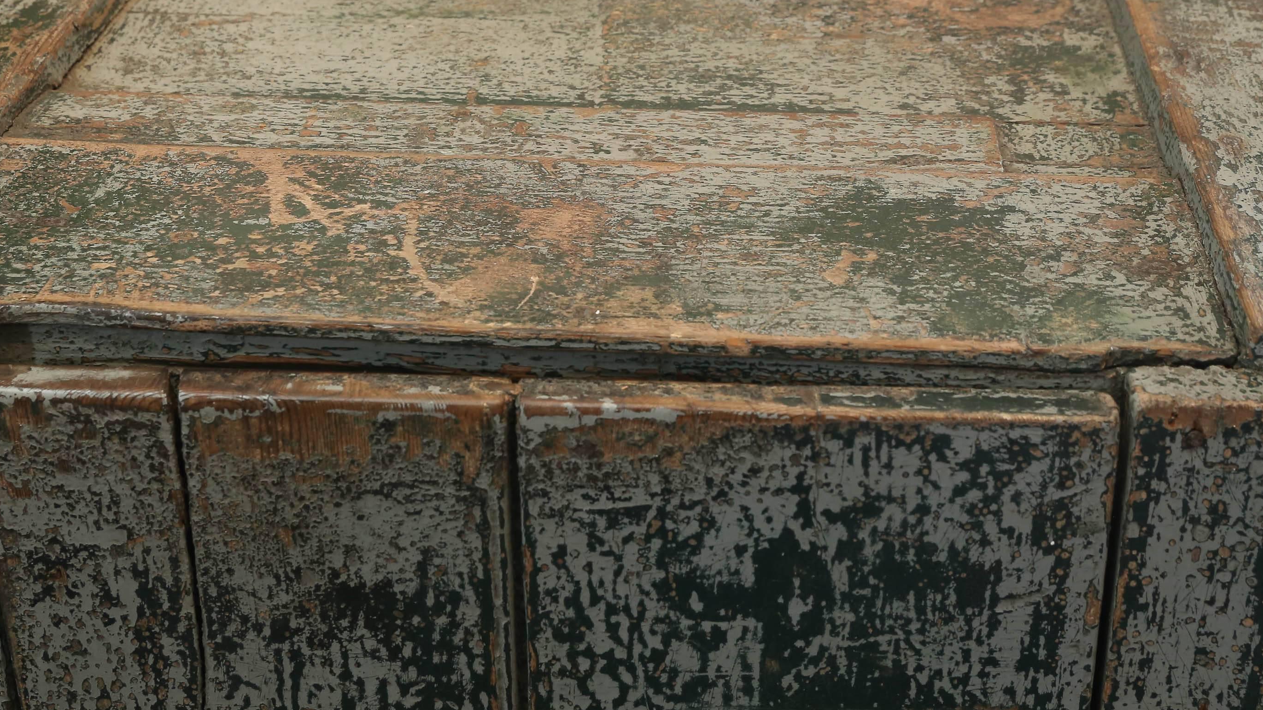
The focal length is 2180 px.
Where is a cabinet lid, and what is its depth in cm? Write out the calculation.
Position in the image: (600, 150)
Endpoints: (1, 141), (1162, 168)
Apparent size = sqrt((1162 - 1)**2 + (168 - 141)**2) = 1161 px
True size ~ 57.0 cm
Distance from the camera = focal length * true size / apparent size = 2180 * 57.0 / 1161 = 107.0 cm
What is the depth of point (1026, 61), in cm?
117.9
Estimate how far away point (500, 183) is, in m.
1.04
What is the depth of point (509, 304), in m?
0.95
